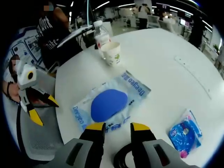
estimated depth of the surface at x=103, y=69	28.7 centimetres
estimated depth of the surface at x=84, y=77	28.2 centimetres
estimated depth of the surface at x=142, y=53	30.9 centimetres
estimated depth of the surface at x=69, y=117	20.0 centimetres
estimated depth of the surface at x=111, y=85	23.3 centimetres
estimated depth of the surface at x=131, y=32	50.9 centimetres
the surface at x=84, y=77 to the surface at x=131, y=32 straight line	56.8 centimetres
